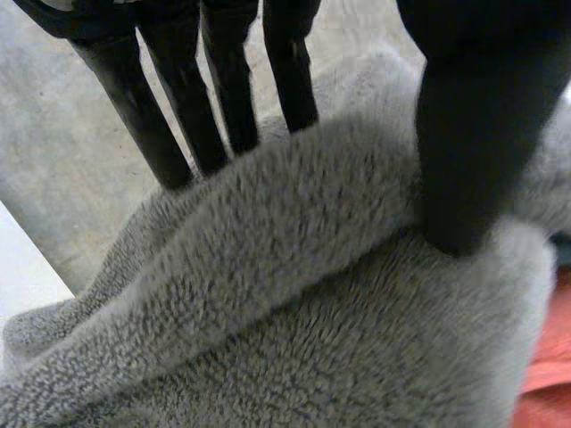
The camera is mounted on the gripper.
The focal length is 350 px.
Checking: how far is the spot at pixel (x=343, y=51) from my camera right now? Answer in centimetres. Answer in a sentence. In this image, the depth of the spot at pixel (x=343, y=51) is roughly 54.1 cm.
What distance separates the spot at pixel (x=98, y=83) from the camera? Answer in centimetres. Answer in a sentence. In this image, the depth of the spot at pixel (x=98, y=83) is roughly 47.1 cm.
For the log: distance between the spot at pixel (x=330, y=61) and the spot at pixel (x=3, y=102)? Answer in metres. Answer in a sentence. The real-world distance between the spot at pixel (x=330, y=61) and the spot at pixel (x=3, y=102) is approximately 0.454 m.
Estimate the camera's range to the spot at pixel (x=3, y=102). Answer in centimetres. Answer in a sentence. From the lens, the spot at pixel (x=3, y=102) is about 45.1 cm away.
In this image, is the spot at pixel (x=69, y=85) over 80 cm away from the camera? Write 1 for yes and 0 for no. 0
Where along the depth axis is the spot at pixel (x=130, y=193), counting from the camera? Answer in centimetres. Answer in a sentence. The spot at pixel (x=130, y=193) appears at a camera distance of 51.1 cm.
